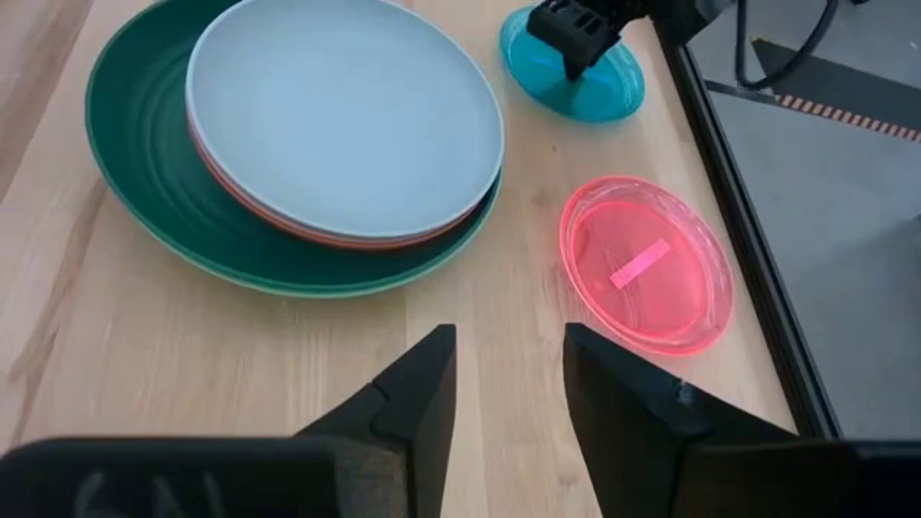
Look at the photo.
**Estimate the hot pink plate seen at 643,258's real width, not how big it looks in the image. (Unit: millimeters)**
About 154 mm.

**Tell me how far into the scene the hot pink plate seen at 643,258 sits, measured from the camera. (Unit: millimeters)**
About 374 mm.

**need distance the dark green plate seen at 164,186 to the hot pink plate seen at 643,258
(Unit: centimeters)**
About 33.5 cm.

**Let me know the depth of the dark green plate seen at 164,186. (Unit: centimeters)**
About 25.8 cm.

